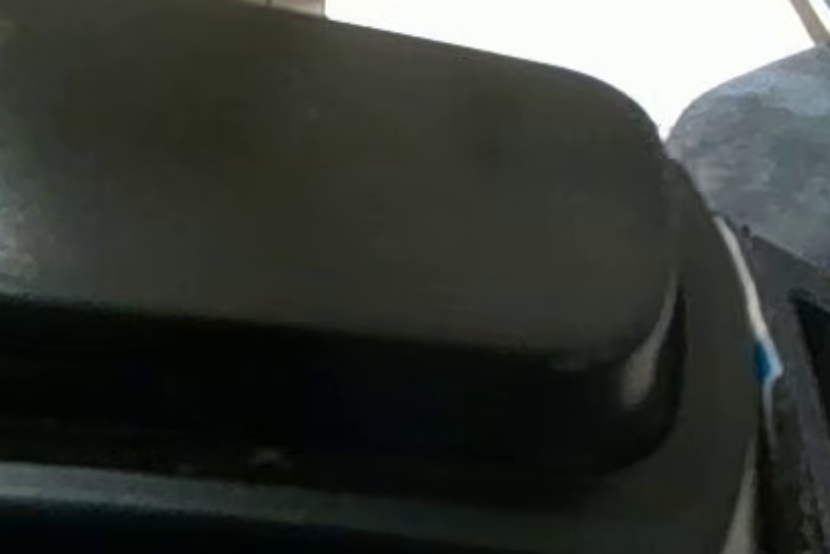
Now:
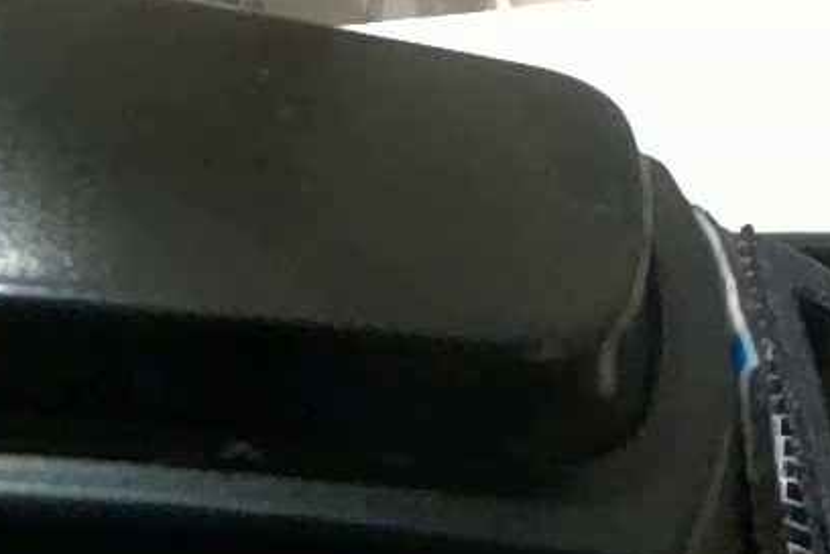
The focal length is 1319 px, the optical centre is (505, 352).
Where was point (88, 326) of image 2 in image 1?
on the gripper
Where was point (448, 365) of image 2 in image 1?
on the gripper
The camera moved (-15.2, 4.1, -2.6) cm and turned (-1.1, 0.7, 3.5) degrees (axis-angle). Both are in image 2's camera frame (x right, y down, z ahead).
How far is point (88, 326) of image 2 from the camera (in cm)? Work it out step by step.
Same point in image 1: it moves with the camera, so can't triangulate
Depth ≈ 5.7 cm
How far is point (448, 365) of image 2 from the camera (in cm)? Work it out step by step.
Same point in image 1: it moves with the camera, so can't triangulate
Depth ≈ 5.9 cm
